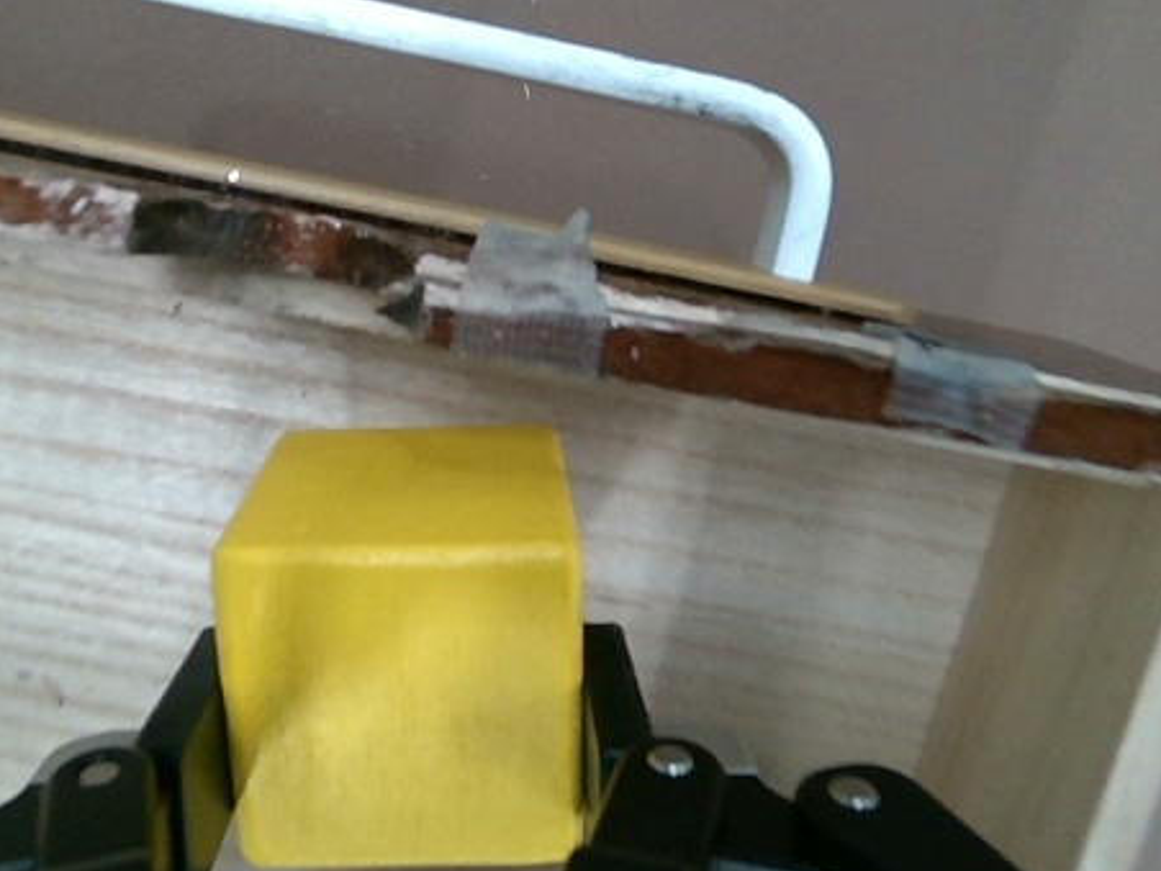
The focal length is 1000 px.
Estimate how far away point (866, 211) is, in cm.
31.9
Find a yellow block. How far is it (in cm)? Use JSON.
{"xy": [399, 574], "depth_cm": 13.4}
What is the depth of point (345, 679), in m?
0.14
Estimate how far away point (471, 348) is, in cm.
13.4
